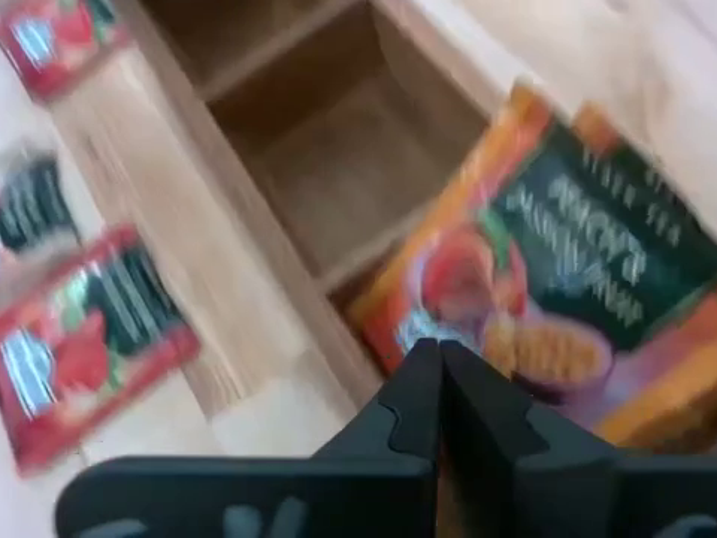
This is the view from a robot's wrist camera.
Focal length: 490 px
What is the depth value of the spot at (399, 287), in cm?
11.7 centimetres
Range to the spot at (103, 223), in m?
0.209 metres
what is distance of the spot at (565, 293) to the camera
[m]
0.092 metres
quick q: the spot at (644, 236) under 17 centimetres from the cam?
Yep
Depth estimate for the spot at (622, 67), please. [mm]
178 millimetres
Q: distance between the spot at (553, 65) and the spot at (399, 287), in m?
0.127 metres
